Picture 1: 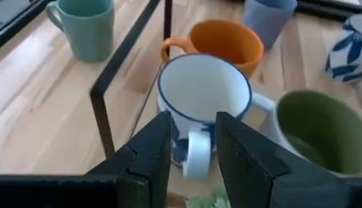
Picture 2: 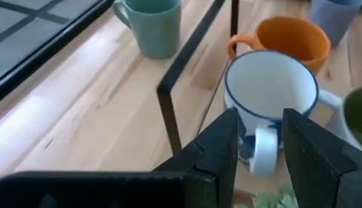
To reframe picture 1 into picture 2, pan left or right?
left
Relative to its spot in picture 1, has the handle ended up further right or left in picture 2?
right
